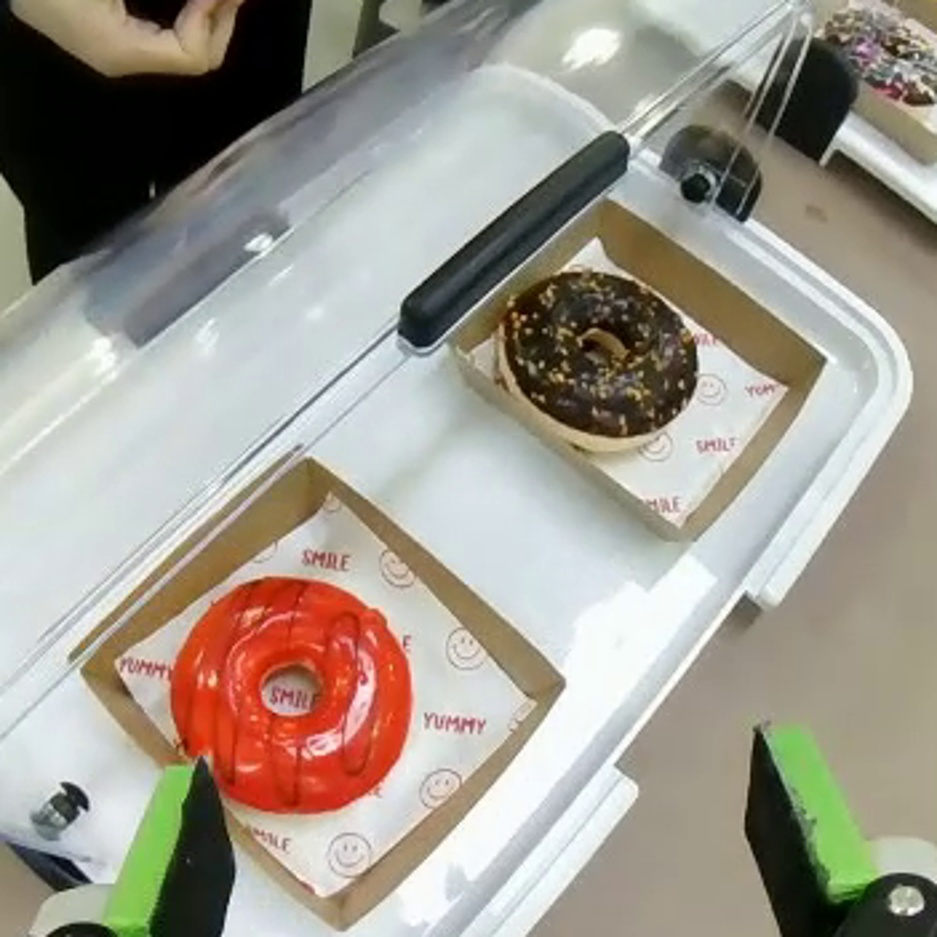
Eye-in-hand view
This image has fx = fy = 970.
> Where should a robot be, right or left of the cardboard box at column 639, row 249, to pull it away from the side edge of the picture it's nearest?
Left
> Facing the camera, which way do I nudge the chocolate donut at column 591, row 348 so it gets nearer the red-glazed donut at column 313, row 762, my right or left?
Right
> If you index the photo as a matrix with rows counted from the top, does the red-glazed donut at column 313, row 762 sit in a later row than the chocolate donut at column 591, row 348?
Yes
